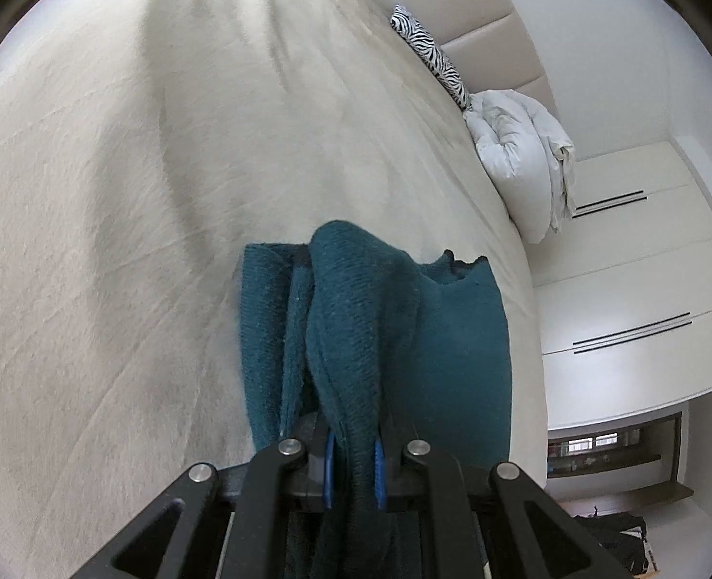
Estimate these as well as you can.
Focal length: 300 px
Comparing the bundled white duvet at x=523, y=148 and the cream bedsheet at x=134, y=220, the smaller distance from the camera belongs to the cream bedsheet.
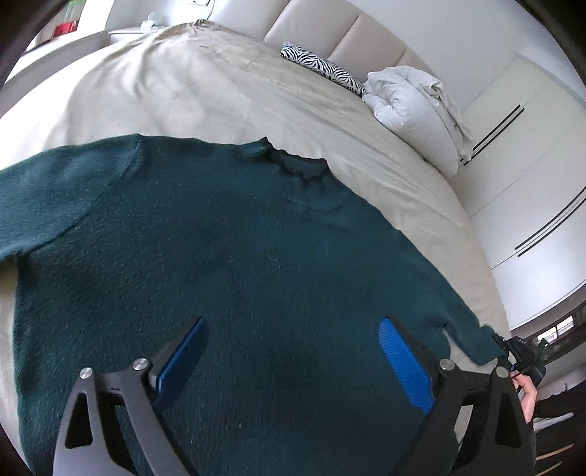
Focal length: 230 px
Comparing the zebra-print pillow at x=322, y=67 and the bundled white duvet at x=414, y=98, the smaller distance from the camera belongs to the bundled white duvet.
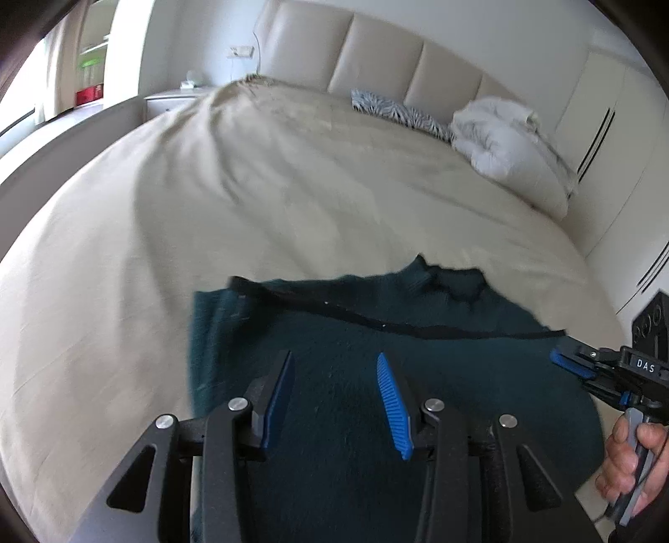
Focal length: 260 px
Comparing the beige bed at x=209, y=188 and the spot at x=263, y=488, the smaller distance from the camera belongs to the spot at x=263, y=488.
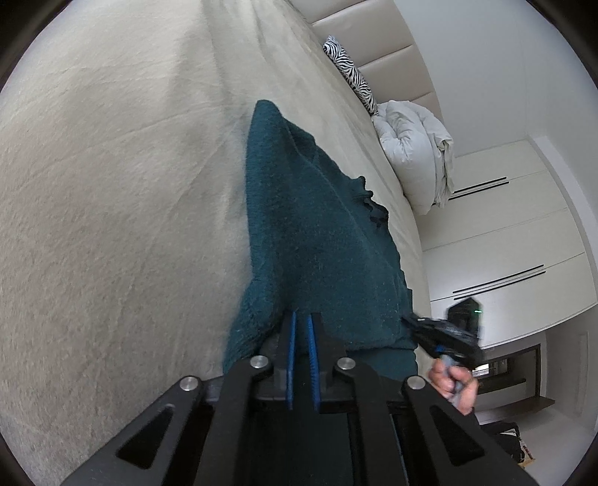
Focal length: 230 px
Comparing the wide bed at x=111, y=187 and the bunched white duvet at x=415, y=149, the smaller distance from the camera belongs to the wide bed.
